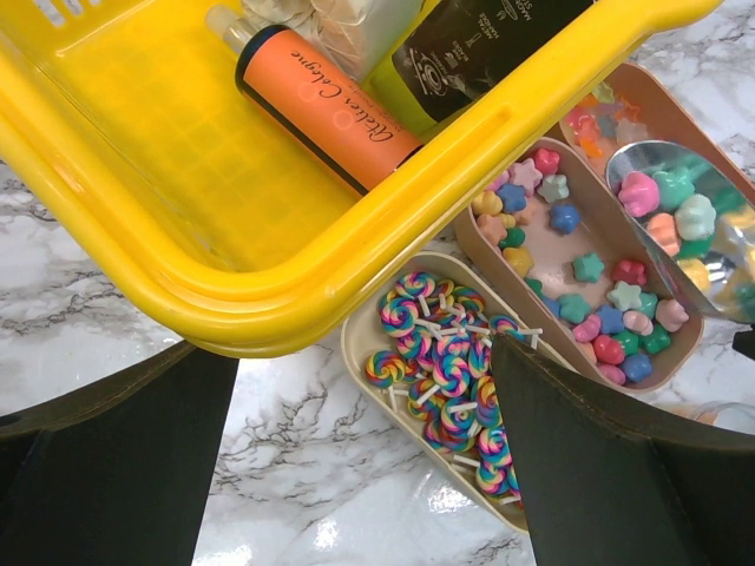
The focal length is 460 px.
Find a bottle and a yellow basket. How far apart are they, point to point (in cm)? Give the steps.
Bottle: pixel (284, 73), depth ≈ 28.8 cm
Yellow basket: pixel (221, 229), depth ≈ 31.4 cm
Gap across the image ≈ 10.6 cm
Depth gap = 31.4 - 28.8 = 2.6 cm
Distance = sqrt(gap across the image^2 + depth gap^2) = sqrt(10.6^2 + 2.6^2) = 10.9 cm
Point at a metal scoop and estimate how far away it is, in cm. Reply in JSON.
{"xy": [675, 156], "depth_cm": 33.6}
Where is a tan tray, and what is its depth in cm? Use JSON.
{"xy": [604, 232], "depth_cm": 34.8}
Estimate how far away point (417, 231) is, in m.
0.086
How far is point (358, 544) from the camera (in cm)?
29.3
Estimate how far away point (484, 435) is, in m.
0.288
